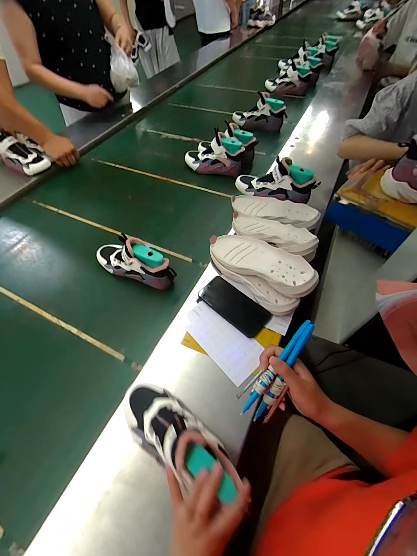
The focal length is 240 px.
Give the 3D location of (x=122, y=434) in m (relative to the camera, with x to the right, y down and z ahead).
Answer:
(-0.154, 0.279, 0.433)

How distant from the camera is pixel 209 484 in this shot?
293 mm

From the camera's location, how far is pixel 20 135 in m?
0.897

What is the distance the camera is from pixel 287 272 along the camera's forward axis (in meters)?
0.533

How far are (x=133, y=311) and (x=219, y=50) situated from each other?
2.245 meters

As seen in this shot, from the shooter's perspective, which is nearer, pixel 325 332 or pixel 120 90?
pixel 325 332

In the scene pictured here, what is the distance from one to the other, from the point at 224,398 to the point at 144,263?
0.338m

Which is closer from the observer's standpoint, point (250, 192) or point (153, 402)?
point (153, 402)

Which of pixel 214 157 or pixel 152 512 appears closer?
pixel 152 512

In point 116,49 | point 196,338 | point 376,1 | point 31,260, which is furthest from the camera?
point 376,1

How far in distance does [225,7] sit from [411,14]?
1.172 m

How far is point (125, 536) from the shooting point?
361 mm

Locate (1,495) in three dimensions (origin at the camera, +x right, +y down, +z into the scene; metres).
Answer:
(-0.358, 0.375, 0.420)

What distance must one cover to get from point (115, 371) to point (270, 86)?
57.06 inches

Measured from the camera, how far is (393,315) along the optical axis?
1.116 feet

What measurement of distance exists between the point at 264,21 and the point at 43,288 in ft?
7.793

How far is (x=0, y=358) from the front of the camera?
542 mm

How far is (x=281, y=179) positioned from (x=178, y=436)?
0.645m

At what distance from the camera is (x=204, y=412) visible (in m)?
0.461

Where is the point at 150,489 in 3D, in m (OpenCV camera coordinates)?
(-0.093, 0.338, 0.387)

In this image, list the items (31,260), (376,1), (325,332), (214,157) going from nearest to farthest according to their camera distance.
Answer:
(325,332) → (31,260) → (214,157) → (376,1)

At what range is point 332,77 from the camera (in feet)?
4.010

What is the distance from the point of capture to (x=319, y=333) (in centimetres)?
62.4
